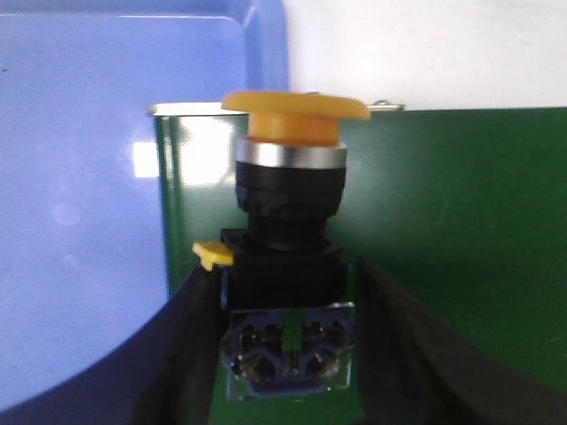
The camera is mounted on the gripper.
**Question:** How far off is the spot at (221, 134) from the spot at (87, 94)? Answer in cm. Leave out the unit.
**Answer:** 11.0

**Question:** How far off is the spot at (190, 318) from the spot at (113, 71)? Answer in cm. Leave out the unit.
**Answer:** 20.9

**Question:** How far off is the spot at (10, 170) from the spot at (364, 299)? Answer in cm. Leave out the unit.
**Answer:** 23.5

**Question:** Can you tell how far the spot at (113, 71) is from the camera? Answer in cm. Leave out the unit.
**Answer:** 25.7

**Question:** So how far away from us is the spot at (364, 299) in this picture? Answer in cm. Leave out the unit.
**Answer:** 11.8

